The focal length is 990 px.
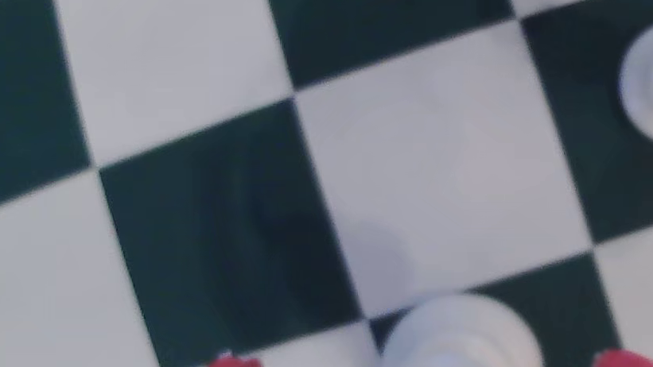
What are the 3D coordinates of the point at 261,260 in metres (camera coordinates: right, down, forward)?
(-0.010, 0.012, 0.155)

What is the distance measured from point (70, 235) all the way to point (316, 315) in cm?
4.5

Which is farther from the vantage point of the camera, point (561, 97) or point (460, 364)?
point (561, 97)

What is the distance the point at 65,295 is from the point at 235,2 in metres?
0.057

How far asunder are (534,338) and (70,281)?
7.8 centimetres

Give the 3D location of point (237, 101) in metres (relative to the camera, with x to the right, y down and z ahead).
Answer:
(-0.014, -0.013, 0.155)

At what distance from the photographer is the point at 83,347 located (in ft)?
0.528

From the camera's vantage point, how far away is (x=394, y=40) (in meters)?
0.150

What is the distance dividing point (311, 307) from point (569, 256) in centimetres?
4.1

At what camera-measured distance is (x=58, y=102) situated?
162 mm

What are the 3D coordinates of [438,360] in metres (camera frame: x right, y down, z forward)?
(0.014, 0.022, 0.120)

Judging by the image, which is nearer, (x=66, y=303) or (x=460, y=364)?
(x=460, y=364)

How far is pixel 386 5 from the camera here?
5.94 inches

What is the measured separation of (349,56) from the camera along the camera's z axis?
0.152 m

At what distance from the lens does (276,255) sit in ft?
0.506

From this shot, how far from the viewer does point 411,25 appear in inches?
5.91

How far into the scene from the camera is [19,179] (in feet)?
0.536

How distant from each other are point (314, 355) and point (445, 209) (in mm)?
31

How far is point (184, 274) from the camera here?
0.157 metres

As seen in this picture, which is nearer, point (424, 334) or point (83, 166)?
point (424, 334)

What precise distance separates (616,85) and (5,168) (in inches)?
4.11
